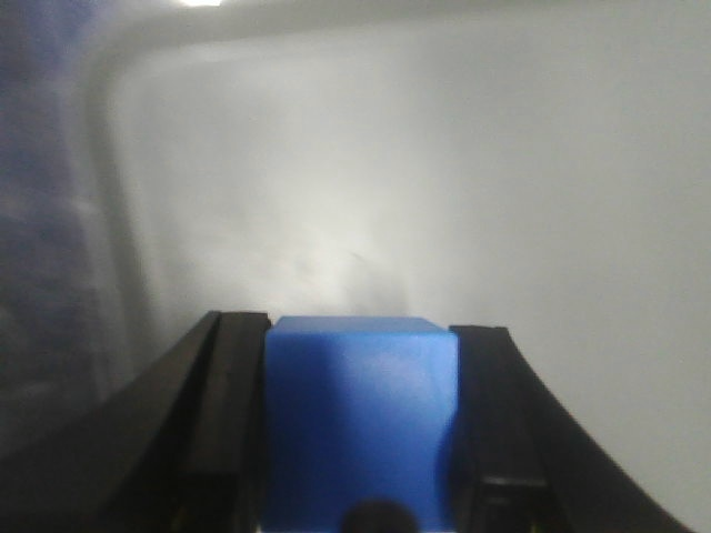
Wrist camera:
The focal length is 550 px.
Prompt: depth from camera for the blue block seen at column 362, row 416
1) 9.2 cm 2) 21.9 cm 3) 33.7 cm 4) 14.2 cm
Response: 1) 9.2 cm

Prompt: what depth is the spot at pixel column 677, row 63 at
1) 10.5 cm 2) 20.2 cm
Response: 2) 20.2 cm

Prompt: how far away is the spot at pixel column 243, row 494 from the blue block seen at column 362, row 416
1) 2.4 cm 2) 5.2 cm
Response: 1) 2.4 cm

